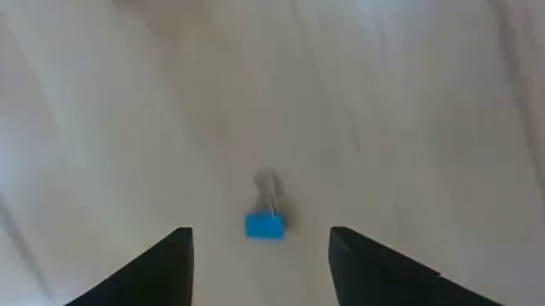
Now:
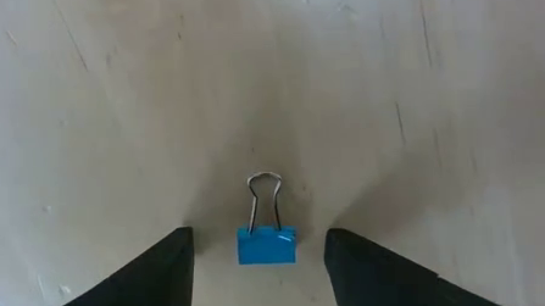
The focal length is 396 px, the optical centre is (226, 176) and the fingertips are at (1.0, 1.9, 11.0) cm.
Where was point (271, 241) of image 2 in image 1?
[269, 218]
